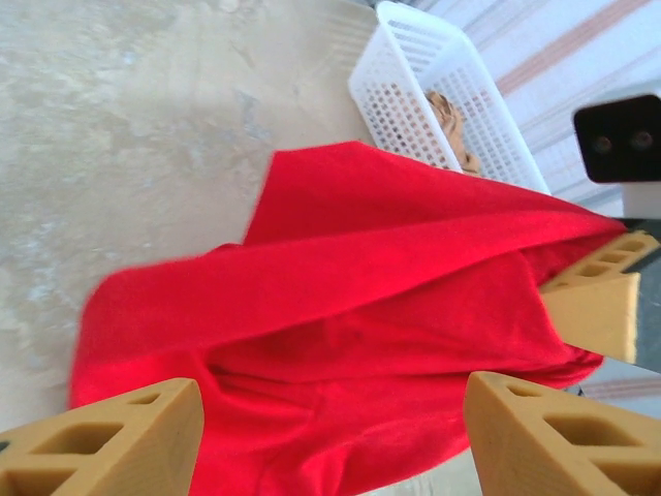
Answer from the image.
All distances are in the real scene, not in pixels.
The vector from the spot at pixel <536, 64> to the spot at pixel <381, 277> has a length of 25 in.
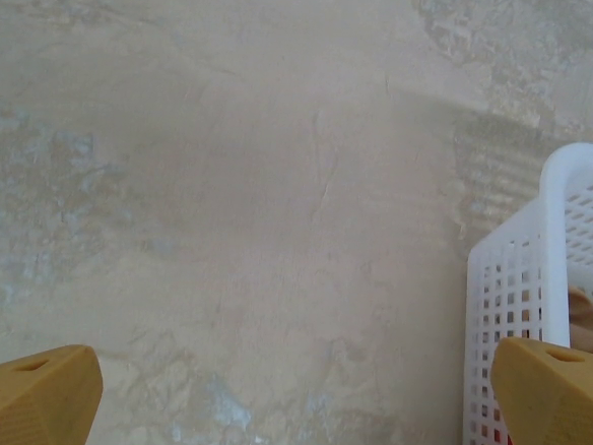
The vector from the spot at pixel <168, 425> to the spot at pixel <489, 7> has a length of 18 in.
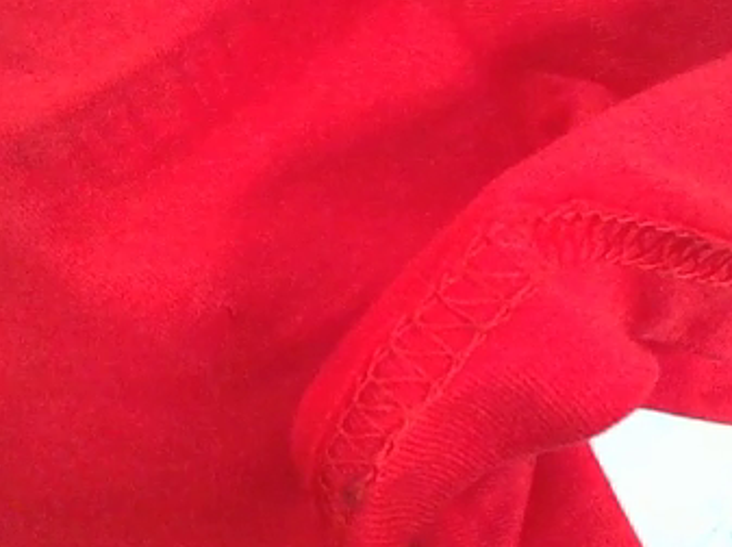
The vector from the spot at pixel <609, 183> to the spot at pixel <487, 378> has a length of 1 in.
